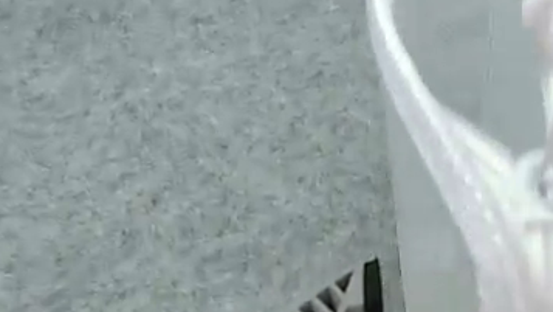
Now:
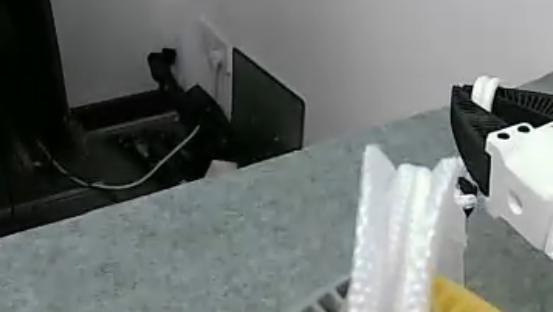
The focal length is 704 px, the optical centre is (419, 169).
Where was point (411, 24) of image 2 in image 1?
out of view
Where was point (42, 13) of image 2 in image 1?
out of view
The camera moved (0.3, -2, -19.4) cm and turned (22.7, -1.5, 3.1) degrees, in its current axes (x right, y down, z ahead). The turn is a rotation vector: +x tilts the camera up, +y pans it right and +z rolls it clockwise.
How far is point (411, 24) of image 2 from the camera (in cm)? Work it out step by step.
Match in image 1: out of view, so can't triangulate
Estimated depth: about 114.2 cm
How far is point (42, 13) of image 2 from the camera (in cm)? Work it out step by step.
Match in image 1: out of view, so can't triangulate
Estimated depth: about 154.2 cm
